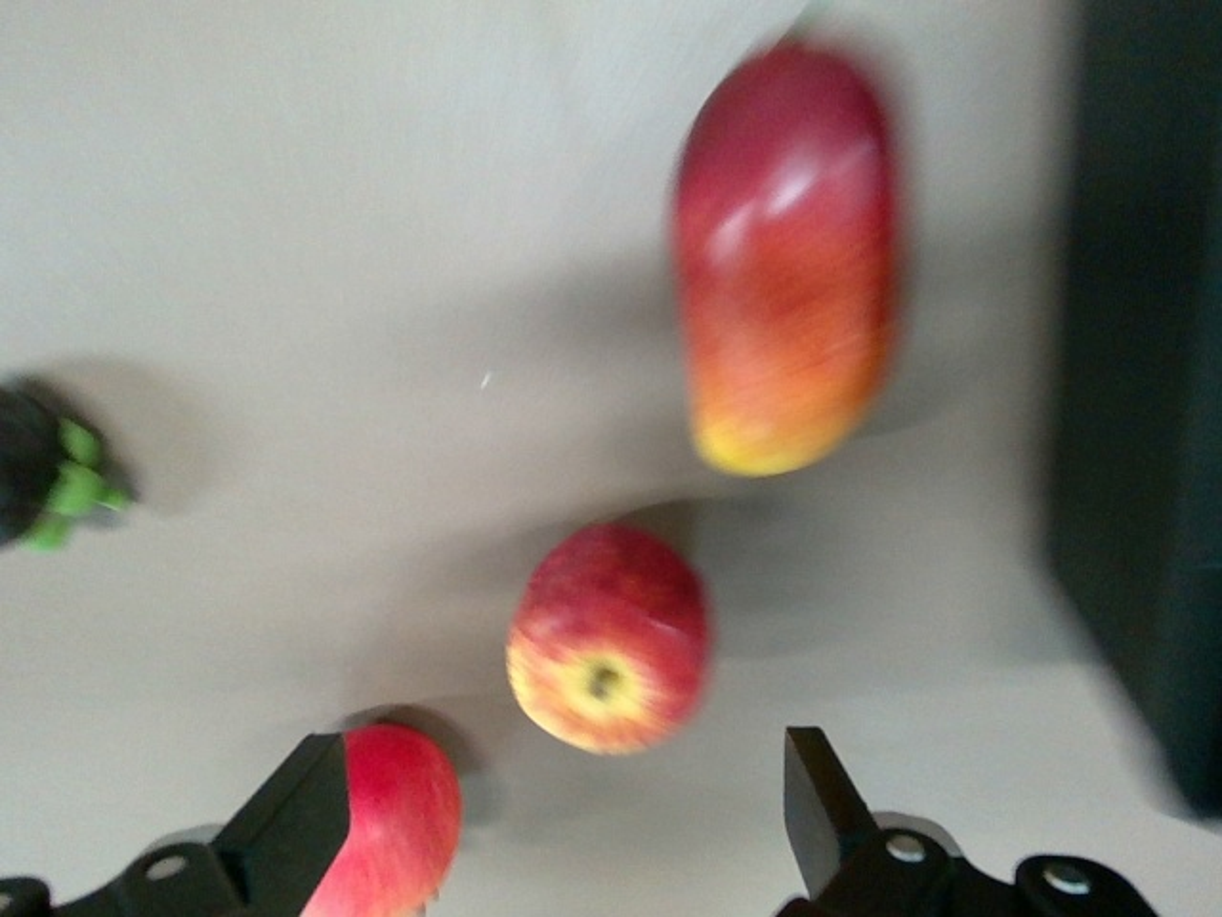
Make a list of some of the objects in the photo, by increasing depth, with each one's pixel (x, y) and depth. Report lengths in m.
1. red mango: [785, 247], 0.177 m
2. black box: [1135, 509], 0.195 m
3. red apple: [608, 652], 0.223 m
4. red apple: [400, 845], 0.277 m

